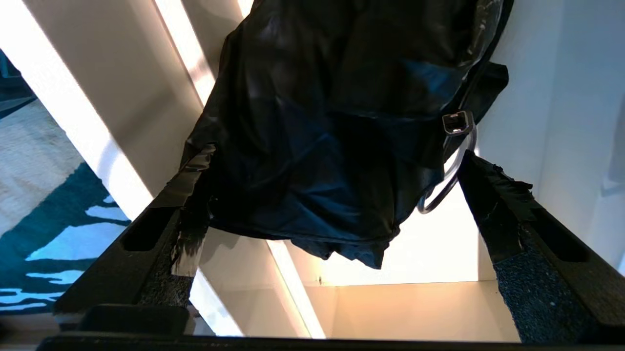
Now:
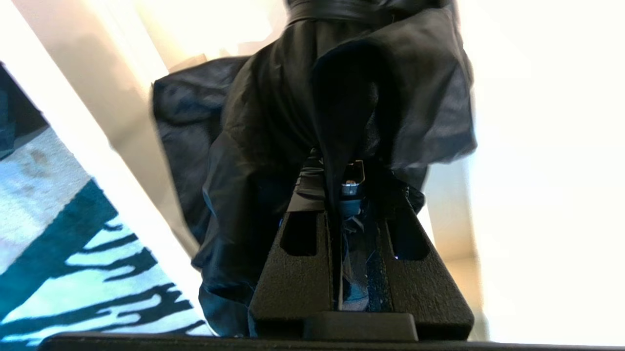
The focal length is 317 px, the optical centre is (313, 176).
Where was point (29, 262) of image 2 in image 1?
[51, 208]
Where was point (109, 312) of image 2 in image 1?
hidden
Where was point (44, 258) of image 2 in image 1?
[65, 206]
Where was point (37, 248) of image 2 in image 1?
[59, 196]
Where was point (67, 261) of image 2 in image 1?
[87, 211]
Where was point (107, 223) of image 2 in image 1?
hidden
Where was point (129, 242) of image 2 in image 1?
hidden
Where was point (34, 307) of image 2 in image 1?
[56, 250]
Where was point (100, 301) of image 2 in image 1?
hidden
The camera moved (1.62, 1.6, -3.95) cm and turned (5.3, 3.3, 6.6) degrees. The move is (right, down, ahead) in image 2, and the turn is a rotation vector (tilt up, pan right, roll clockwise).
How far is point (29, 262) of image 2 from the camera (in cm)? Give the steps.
Match in image 1: (51, 208)
Lens distortion: small
With the camera's turn undone = (51, 208) rotated by (-5.3, -3.3, -6.6) degrees = (21, 274)
Disparity in y = 274 - 262 = 12 px
Pixels from centre = 274 - 176 = 98 px
Depth = (focal length * move down - pixels from centre * move ahead) / disparity = (317 * 1.6 - 98 * (-3.95)) / 12 = (507.2 - (-387.1)) / 12 = 894.3 / 12 = 74.5 cm
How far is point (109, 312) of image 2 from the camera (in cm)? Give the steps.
Match in image 1: hidden, so can't triangulate
Depth by eye ≈ 83.3 cm
